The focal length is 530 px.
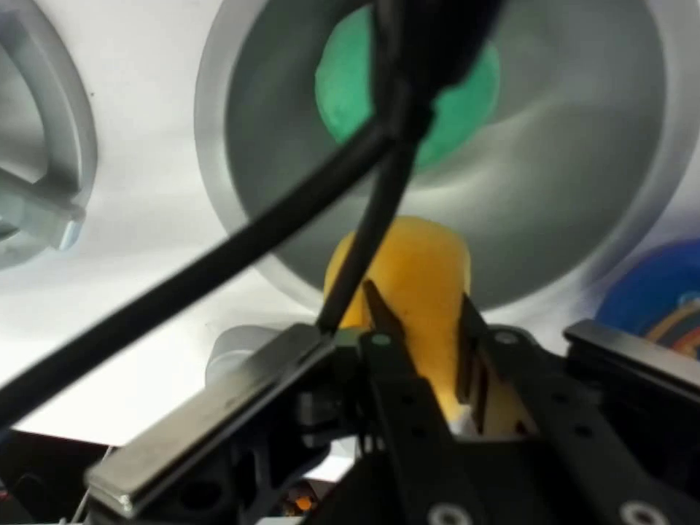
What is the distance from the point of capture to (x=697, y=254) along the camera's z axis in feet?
0.589

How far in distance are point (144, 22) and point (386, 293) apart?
116mm

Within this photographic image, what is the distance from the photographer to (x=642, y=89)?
16.9cm

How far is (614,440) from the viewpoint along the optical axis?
0.090 meters

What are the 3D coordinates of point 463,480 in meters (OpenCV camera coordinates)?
(0.016, 0.031, 0.077)

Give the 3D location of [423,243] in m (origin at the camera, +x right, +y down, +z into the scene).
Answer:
(0.021, -0.006, 0.158)

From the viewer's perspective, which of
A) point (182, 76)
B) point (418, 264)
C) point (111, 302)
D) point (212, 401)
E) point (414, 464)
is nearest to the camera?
point (414, 464)

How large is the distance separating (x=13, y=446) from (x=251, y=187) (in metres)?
1.264

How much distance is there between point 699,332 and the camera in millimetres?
166

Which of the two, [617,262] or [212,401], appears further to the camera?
[617,262]

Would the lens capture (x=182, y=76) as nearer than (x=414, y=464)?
No

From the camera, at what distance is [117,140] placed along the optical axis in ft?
0.621

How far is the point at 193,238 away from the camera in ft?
0.680

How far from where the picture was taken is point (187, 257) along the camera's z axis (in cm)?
21.2

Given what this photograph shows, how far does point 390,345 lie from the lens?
0.420 feet

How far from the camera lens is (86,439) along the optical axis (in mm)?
276

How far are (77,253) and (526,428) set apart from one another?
18.8cm

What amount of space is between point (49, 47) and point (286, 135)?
82 mm

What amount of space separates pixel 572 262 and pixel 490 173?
44 mm

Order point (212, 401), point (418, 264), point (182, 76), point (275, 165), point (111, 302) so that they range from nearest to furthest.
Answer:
point (212, 401)
point (418, 264)
point (182, 76)
point (275, 165)
point (111, 302)

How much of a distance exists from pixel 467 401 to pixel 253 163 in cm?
11.3

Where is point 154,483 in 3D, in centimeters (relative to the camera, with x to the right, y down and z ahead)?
(-3.1, 3.5, 8.3)

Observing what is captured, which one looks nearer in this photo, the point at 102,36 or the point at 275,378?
the point at 275,378
